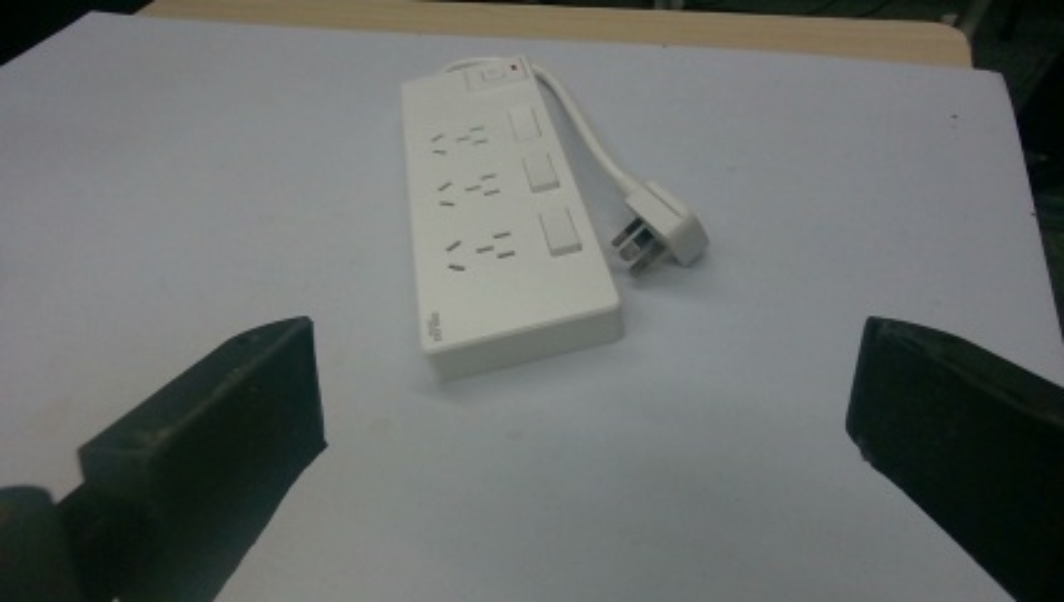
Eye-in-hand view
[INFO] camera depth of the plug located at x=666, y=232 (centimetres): 23.6
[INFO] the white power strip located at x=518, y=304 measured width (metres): 0.084
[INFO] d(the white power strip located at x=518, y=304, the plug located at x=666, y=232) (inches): 2.8
